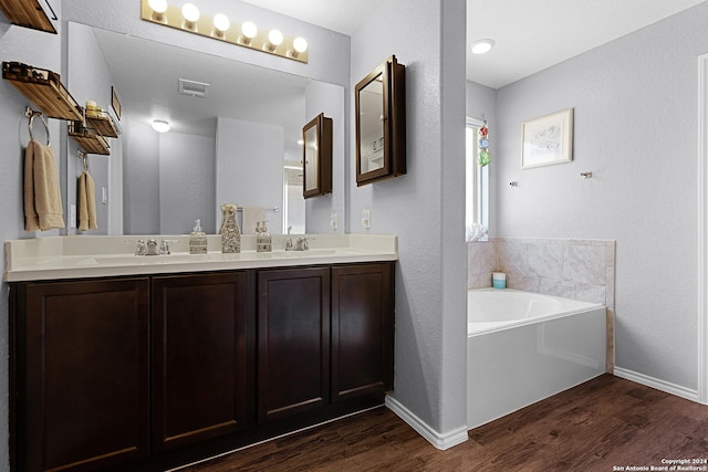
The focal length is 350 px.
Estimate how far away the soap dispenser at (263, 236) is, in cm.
205.1
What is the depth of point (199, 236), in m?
1.89
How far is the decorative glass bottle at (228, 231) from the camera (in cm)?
198.9
